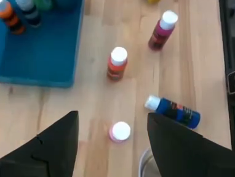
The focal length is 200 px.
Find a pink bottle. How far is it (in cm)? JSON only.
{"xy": [120, 132], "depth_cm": 29.2}
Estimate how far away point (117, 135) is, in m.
0.290
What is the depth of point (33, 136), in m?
0.388
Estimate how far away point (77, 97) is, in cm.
41.0
